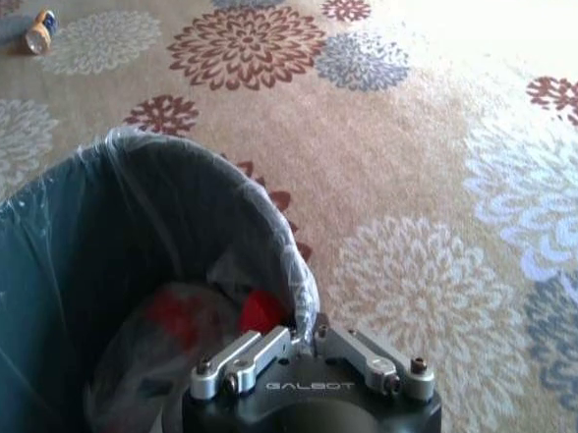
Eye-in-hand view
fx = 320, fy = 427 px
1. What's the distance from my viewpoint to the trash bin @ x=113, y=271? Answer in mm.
231
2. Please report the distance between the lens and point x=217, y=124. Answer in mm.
876
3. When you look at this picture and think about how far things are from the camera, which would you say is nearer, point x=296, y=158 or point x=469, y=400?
point x=469, y=400
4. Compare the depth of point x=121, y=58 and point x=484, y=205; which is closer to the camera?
point x=484, y=205
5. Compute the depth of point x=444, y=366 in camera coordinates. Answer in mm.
501
